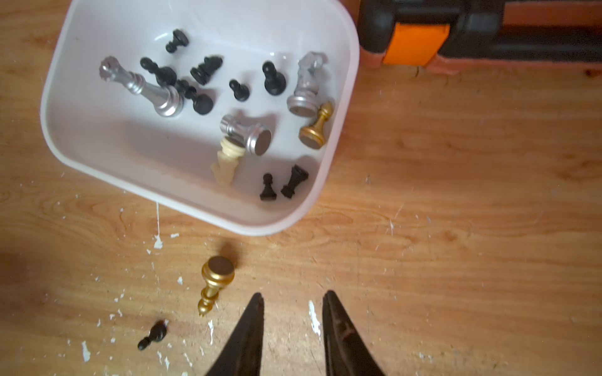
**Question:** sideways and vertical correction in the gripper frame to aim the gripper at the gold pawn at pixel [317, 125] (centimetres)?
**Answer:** 1.9 centimetres right and 4.7 centimetres up

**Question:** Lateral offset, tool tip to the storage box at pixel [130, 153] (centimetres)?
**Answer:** 18.4 centimetres left

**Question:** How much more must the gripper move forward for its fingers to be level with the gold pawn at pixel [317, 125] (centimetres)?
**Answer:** 12.3 centimetres

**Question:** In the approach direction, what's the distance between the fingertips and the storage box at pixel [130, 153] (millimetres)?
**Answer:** 160 millimetres

